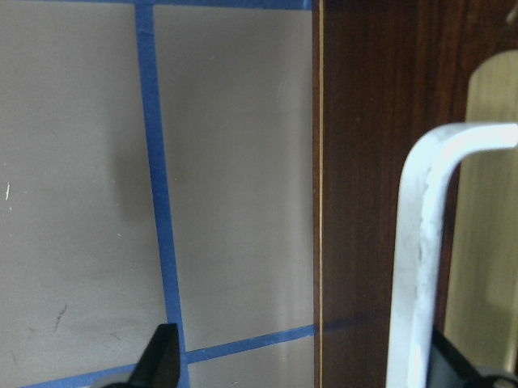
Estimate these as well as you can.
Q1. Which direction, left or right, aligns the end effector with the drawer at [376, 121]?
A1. right

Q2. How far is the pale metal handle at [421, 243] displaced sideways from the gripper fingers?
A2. right 4.4 centimetres

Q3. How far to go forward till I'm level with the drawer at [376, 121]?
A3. 4.6 centimetres

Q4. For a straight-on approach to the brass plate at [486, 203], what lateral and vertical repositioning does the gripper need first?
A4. right 6.6 centimetres, up 5.8 centimetres

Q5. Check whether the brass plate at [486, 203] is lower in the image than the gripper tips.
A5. no

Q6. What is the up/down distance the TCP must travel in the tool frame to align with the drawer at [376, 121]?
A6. up 9.1 centimetres

